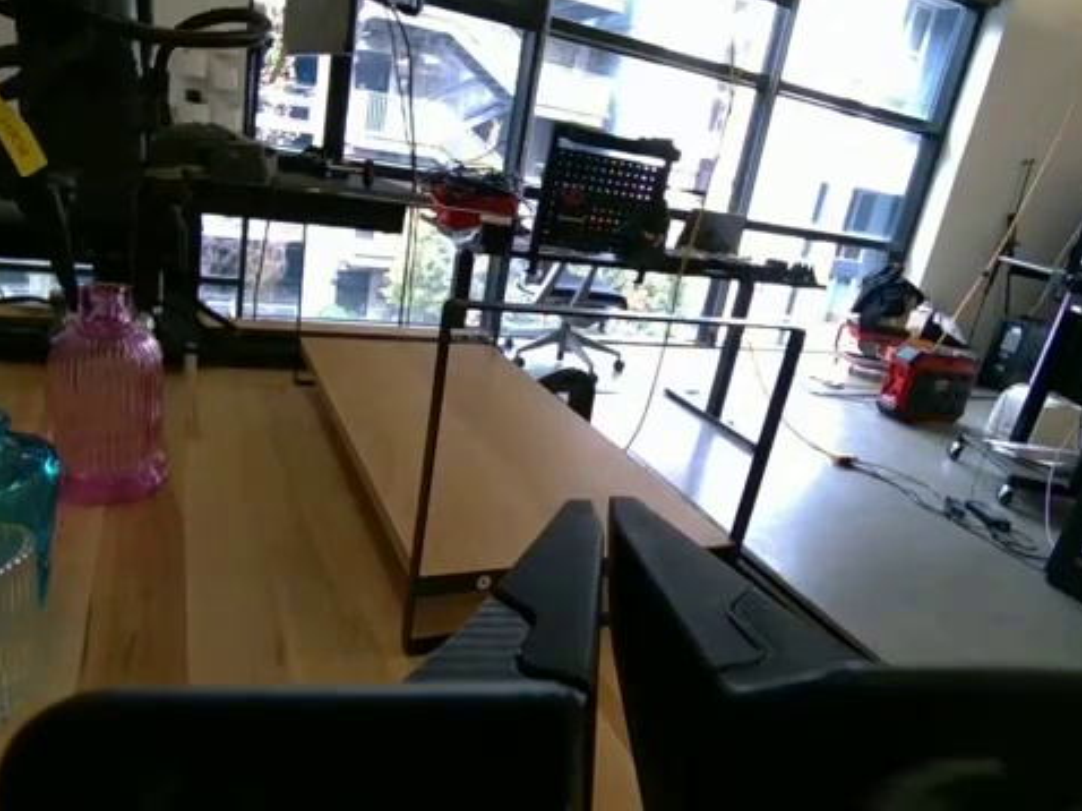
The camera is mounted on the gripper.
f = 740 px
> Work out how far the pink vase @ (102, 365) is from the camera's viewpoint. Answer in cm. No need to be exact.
42 cm
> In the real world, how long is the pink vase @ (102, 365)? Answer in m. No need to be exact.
0.13 m
